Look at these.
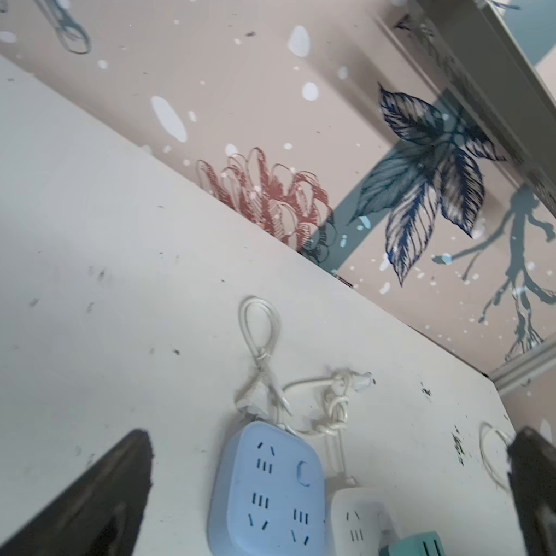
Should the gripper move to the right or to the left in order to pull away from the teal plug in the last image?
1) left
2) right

1)

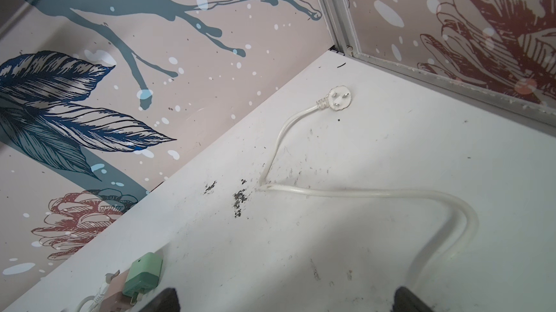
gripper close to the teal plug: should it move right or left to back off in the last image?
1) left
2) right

2)

